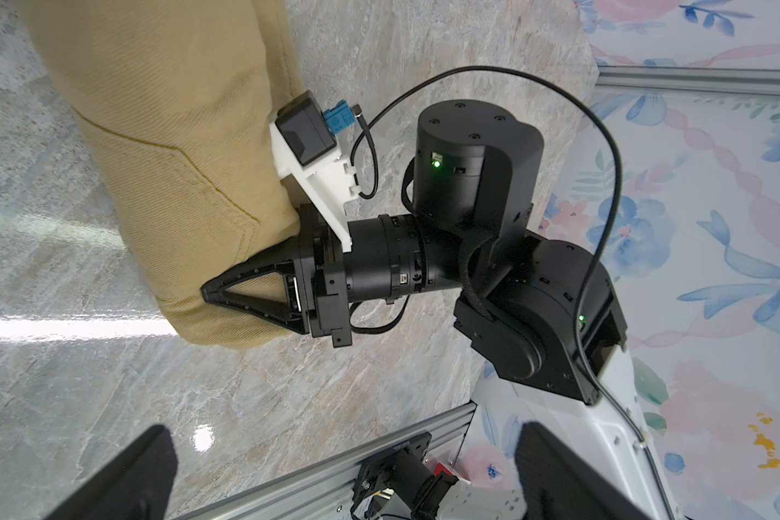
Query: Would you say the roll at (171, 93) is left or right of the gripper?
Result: Left.
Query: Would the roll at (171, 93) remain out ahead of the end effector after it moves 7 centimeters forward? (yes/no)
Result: Yes.
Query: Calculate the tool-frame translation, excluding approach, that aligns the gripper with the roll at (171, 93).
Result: Left by 7.4 centimeters, up by 6.6 centimeters.
